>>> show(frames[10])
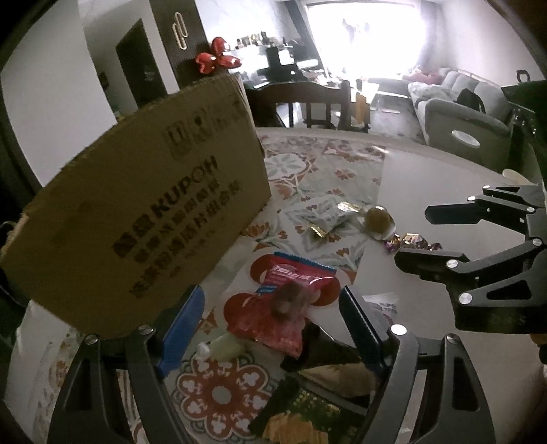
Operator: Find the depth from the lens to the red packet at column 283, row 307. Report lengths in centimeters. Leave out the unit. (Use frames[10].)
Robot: 14.2
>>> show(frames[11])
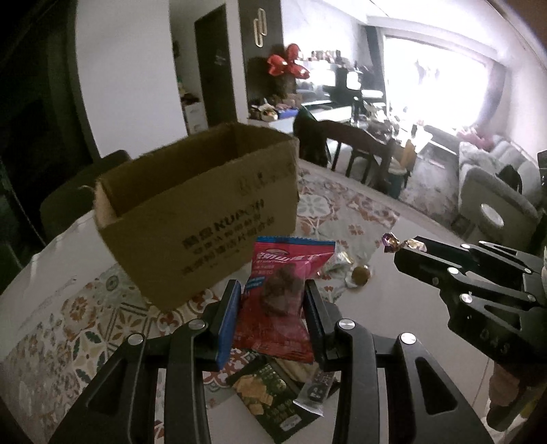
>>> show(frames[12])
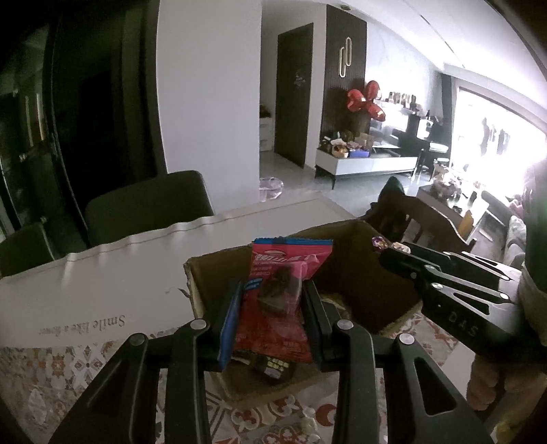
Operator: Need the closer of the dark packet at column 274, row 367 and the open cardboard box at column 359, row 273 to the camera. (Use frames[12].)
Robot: dark packet
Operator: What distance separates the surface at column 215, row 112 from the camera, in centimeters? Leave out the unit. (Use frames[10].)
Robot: 13.9
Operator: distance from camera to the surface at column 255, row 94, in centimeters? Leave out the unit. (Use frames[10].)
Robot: 55.0
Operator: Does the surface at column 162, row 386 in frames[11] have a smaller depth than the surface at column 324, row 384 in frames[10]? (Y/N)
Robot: N
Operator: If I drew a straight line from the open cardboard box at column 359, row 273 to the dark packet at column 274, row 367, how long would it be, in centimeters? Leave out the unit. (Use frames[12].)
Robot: 18.4
